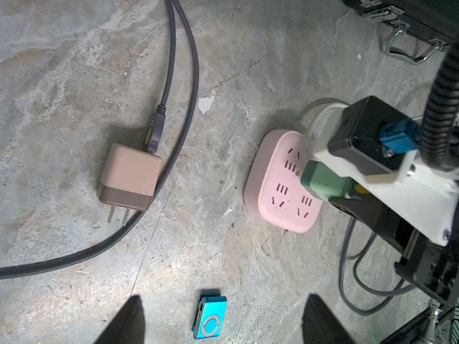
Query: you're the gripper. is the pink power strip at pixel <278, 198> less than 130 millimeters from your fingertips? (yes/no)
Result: no
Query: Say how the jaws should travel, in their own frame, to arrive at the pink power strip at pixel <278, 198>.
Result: right by 59 millimeters, then down by 101 millimeters, then forward by 187 millimeters
